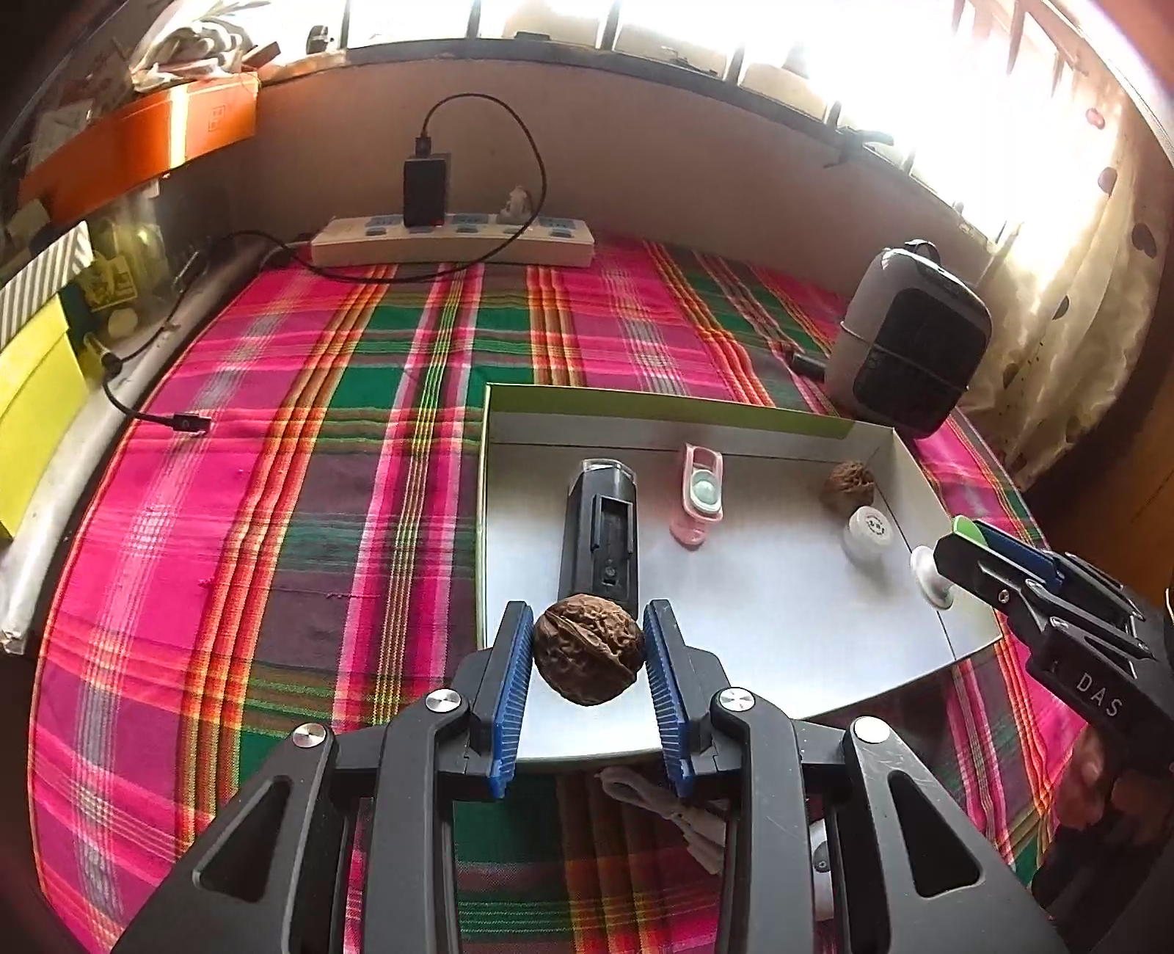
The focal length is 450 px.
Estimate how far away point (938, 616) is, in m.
0.190
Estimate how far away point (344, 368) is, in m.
0.228
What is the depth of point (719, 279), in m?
0.418
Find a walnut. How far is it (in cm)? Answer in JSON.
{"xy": [588, 647], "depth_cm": 10.7}
